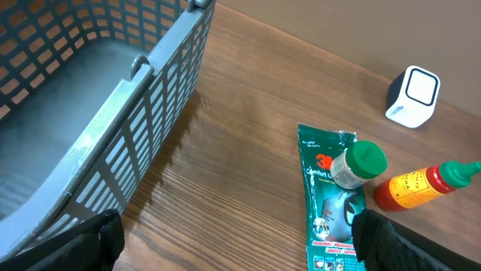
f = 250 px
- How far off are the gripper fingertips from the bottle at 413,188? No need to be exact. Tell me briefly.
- Straight-line range from the fingertips to the bottle at 413,188: 430 millimeters.
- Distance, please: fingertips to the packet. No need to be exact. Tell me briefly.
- Measured from the fingertips, the packet is 403 millimeters away.
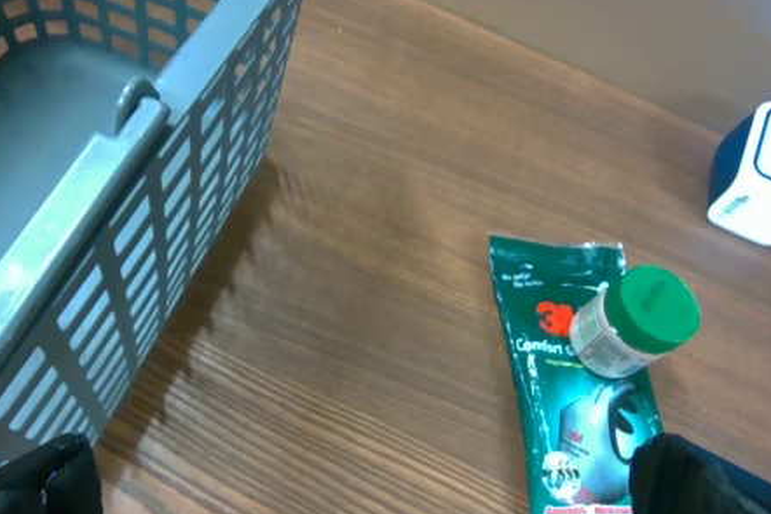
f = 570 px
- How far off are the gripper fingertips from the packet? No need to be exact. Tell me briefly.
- Straight-line range from the fingertips to the packet: 404 millimeters.
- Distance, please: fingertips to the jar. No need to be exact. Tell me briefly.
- Measured from the fingertips, the jar is 375 millimeters away.
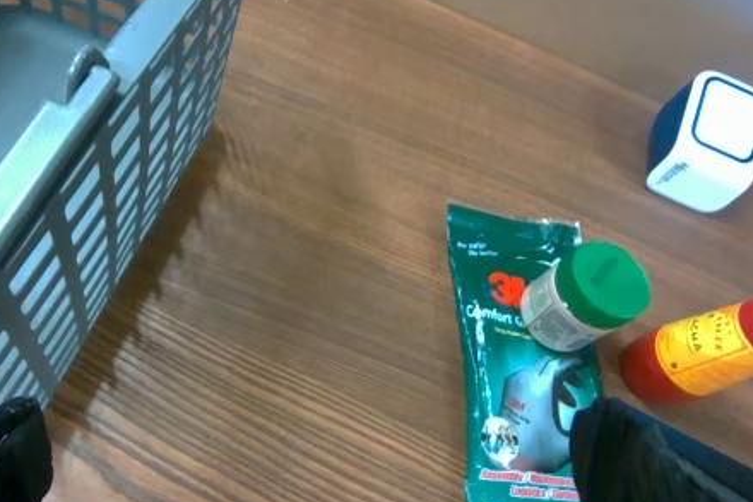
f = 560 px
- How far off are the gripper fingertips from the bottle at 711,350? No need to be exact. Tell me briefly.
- Straight-line range from the fingertips to the bottle at 711,350: 430 millimeters.
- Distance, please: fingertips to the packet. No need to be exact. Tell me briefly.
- Measured from the fingertips, the packet is 403 millimeters away.
